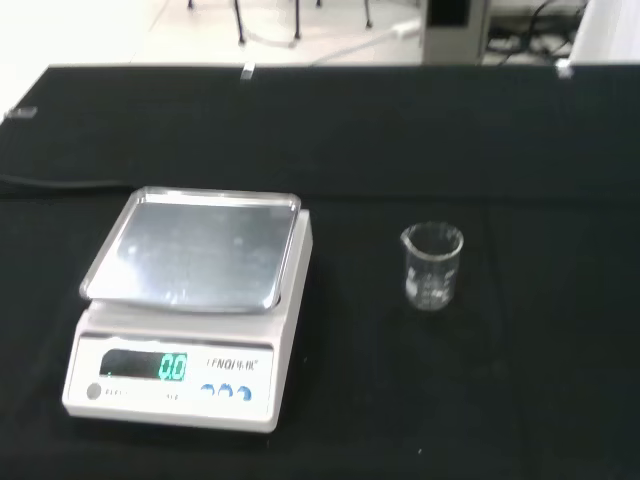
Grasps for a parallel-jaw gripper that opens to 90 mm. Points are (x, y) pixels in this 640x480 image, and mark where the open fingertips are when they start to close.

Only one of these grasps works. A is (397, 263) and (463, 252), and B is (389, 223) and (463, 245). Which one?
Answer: A

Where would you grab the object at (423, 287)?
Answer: [[390, 254], [470, 264]]

